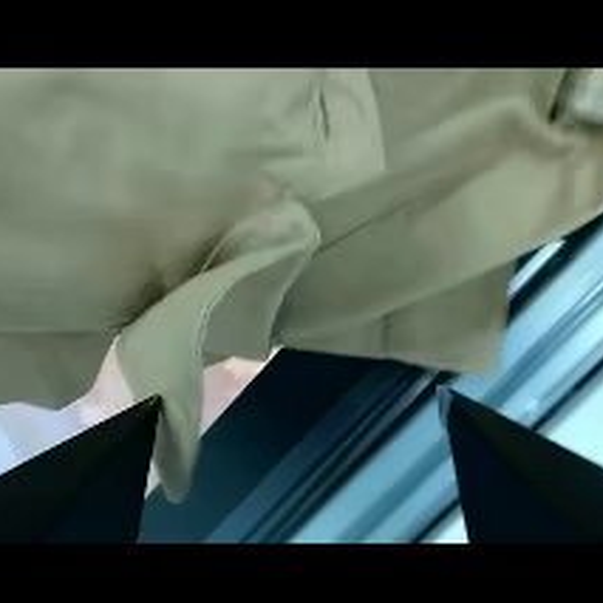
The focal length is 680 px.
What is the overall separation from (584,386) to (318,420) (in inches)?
4.14

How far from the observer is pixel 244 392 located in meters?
0.29

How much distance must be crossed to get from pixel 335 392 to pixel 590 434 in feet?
0.32

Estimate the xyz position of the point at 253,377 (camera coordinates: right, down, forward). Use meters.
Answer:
(-0.021, 0.033, 0.294)

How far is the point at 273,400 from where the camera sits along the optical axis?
0.29 m

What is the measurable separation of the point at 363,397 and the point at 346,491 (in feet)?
0.13

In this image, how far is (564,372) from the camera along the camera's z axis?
10.19 inches

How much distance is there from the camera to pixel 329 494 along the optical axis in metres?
0.29

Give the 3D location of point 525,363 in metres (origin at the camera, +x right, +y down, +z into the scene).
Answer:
(0.085, 0.024, 0.262)

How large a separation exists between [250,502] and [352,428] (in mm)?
58

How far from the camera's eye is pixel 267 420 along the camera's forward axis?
11.57 inches

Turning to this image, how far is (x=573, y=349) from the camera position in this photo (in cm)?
25.8

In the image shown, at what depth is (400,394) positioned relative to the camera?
277mm

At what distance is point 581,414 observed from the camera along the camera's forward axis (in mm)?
257

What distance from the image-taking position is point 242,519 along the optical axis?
0.30 meters

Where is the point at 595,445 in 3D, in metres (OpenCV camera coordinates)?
(0.109, 0.054, 0.254)

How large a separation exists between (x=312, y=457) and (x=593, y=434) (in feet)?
0.36

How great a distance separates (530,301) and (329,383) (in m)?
0.09
